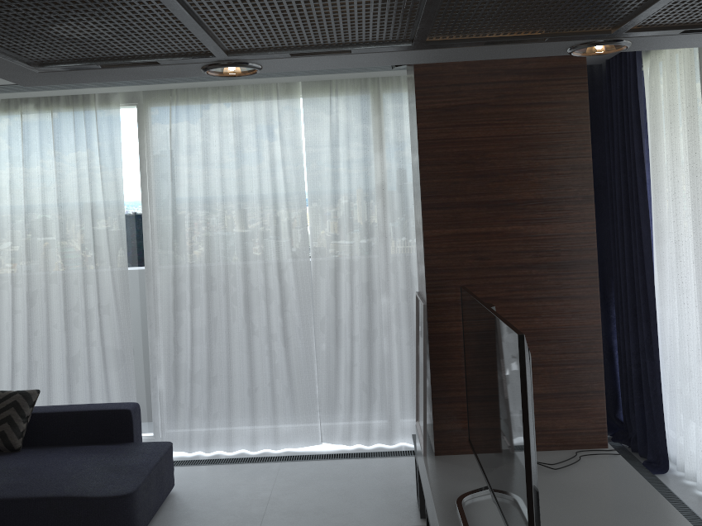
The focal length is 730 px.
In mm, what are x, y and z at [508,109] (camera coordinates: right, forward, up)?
(724, 3326, 708)

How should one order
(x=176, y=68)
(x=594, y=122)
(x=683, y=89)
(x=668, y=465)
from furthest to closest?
(x=594, y=122) > (x=668, y=465) > (x=683, y=89) > (x=176, y=68)

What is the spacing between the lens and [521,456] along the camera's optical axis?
84.9 inches

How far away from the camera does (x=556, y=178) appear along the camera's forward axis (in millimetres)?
3346

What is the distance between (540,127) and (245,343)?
2.68 meters

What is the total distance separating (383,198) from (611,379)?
1985mm

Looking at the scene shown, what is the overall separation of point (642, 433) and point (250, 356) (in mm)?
2583

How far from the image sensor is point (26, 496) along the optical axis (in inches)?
149

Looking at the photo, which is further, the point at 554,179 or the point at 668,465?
the point at 668,465

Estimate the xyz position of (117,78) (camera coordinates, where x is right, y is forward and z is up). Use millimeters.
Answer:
(-213, 652, 168)

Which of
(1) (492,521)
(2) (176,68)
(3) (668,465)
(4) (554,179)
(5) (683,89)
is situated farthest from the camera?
(3) (668,465)

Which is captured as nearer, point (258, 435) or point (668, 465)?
point (668, 465)

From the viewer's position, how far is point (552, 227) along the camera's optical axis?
3.36 m

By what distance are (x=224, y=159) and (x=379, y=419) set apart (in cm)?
211

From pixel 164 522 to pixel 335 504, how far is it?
94 centimetres

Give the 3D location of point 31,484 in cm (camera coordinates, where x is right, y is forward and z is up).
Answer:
(-166, 389, -115)

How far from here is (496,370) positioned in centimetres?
249

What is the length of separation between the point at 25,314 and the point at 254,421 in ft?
5.95

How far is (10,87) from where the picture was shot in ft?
14.9

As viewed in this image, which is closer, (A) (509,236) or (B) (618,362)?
(A) (509,236)

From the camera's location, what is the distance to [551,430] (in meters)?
3.44

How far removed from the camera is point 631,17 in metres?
0.53

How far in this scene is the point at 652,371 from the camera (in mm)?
4510
